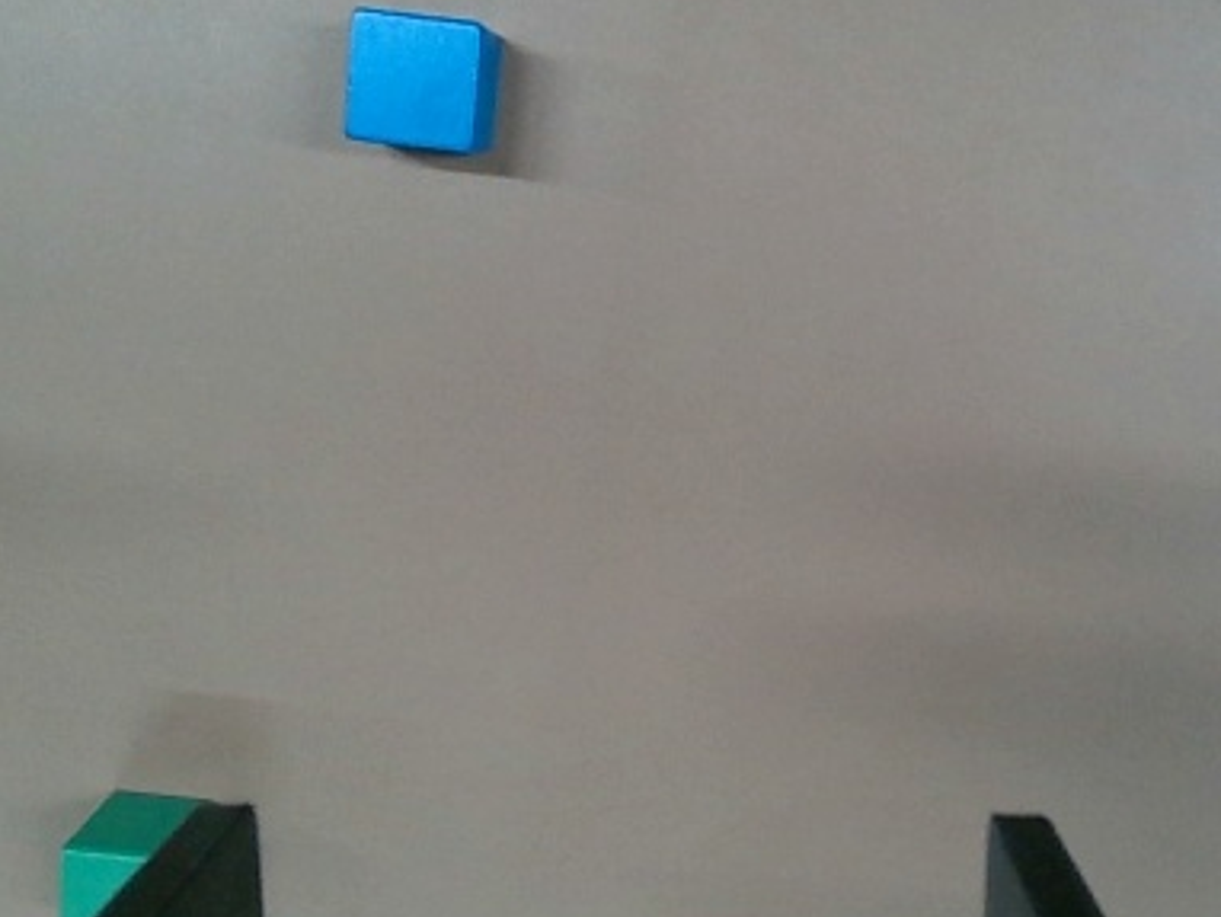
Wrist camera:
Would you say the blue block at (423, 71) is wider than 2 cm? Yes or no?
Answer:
yes
